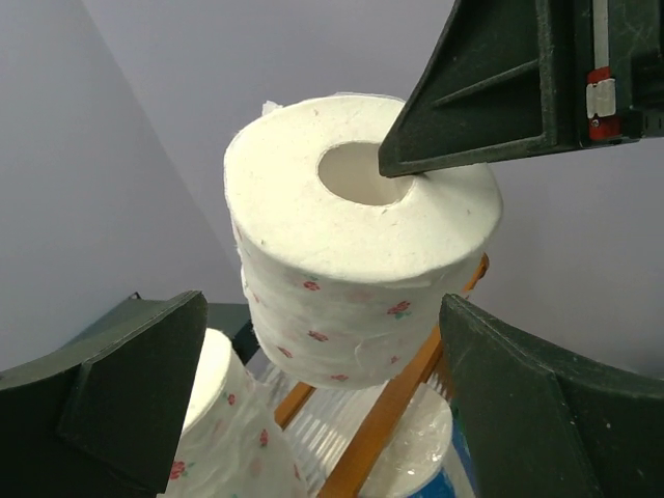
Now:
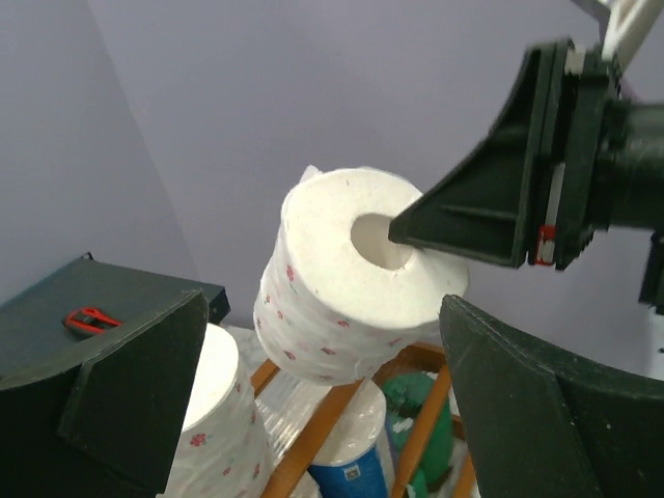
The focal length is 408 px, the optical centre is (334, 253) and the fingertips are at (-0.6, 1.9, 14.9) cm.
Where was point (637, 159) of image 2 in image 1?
out of view
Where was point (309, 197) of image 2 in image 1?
[262, 134]
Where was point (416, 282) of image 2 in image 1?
[417, 217]
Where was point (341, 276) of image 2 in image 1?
[300, 221]
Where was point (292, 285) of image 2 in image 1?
[244, 247]
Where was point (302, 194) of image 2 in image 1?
[253, 132]
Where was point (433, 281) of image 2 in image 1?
[443, 213]
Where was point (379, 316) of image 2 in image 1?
[357, 267]
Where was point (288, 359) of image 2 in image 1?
[286, 358]
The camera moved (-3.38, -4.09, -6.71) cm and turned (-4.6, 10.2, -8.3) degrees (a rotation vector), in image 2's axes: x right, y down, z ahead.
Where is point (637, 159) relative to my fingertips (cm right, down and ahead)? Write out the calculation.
Match in image 1: out of view, so can't triangulate
Estimated depth ≈ 16.5 cm
Right of the camera ≈ 12.4 cm
Down from the camera ≈ -3.9 cm
From the fingertips = (right, down, depth) - fingertips = (12.4, -3.9, 16.5) - (-0.6, 1.9, 14.9) = (13.0, -5.8, 1.6) cm
Between the fingers? no
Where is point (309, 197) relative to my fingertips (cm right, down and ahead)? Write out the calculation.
Match in image 1: (262, 134)
Lens distortion: small
With the camera's turn undone = (262, 134) rotated by (4.6, -10.2, 8.3) degrees = (203, 76)
Shift in y = 76 - 197 = -121 px
Pixels from centre = 76 - 253 = -177 px
Depth = (focal length × move down - pixels from centre × move ahead) / shift = (408 × (-4.09) - (-177) × (-6.71)) / (-121) = (-1668.72 - 1187.67) / (-121) = -2856.39 / (-121) = 23.6 cm
Right of the camera = (x - centre x) × depth / focal length = (309 - 334) × 23.6 / 408 = -1.4 cm
Down from the camera = (y - centre y) × depth / focal length = (197 - 253) × 23.6 / 408 = -3.2 cm
From the fingertips = (right, down, depth) - fingertips = (-1.4, -3.2, 23.6) - (-0.6, 1.9, 14.9) = (-0.8, -5.1, 8.7) cm
Between the fingers? no
